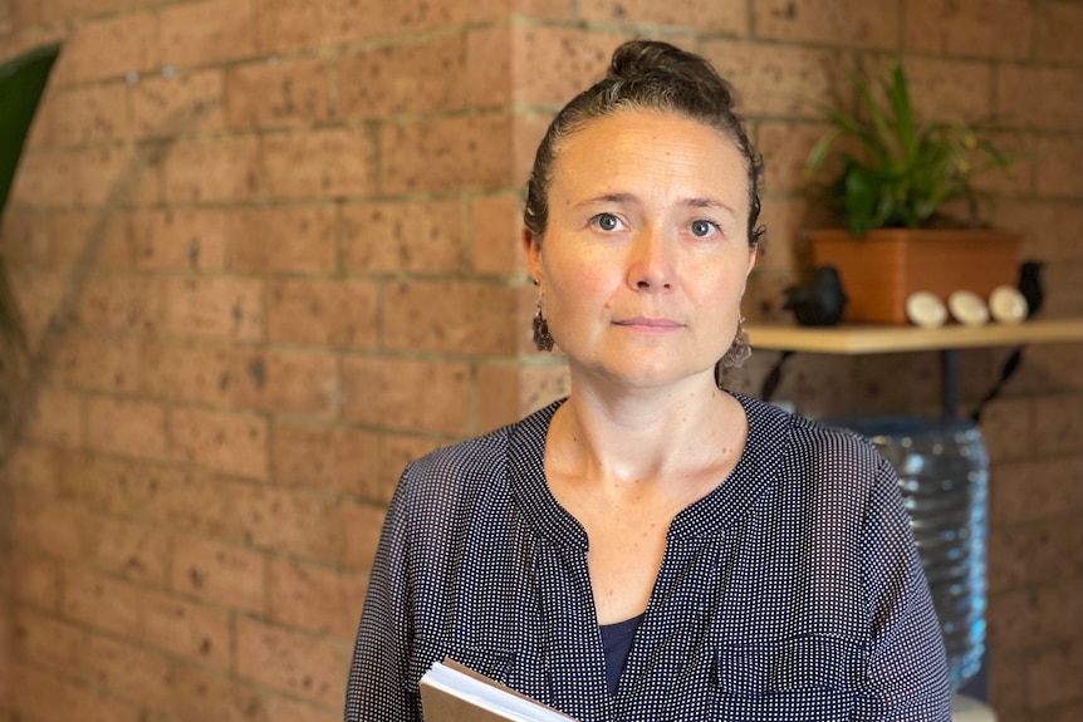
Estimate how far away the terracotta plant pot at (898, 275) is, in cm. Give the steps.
Edge pixels: (811, 261), (1019, 261)
Real span ~ 32.8 cm
Span in the image = 1019 - 811 = 208 px
Focal length ~ 1340 px
Depth = focal length * real span / span in the image = 1340 * 32.8 / 208 = 211.3 cm
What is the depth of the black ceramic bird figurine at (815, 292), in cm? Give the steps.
Edge pixels: (783, 295), (846, 295)
Real span ~ 9.4 cm
Span in the image = 846 - 783 = 63 px
Depth = focal length * real span / span in the image = 1340 * 9.4 / 63 = 199.9 cm
